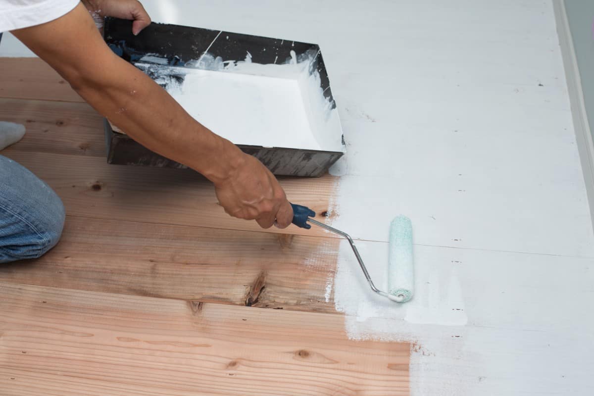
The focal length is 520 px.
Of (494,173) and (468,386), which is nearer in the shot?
(468,386)

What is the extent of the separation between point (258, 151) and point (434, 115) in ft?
2.08

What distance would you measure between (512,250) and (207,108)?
865 mm

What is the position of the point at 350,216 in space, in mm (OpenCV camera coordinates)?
(135, 46, 1324)

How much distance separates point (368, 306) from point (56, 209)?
2.41 ft

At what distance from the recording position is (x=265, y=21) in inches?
71.2

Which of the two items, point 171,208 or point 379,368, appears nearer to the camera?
point 379,368

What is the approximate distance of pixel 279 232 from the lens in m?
1.28

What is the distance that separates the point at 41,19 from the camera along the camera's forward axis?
27.1 inches

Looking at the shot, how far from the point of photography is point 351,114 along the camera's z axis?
1.55 m

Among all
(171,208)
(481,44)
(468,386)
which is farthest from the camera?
(481,44)

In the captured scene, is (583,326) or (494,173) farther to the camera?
(494,173)

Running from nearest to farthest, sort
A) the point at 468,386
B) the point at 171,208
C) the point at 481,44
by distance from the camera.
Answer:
the point at 468,386 → the point at 171,208 → the point at 481,44

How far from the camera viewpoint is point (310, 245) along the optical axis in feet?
4.15

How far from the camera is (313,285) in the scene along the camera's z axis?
120cm

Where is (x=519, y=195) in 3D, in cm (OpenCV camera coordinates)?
(59, -1, 138)

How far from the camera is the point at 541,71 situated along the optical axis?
1698 millimetres

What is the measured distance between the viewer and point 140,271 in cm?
121

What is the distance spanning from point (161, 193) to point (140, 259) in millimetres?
194

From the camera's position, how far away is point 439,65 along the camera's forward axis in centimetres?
171

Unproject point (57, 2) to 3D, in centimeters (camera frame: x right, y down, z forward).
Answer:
(-32, -26, 69)

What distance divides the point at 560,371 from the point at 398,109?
0.83m

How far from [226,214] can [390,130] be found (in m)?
0.54
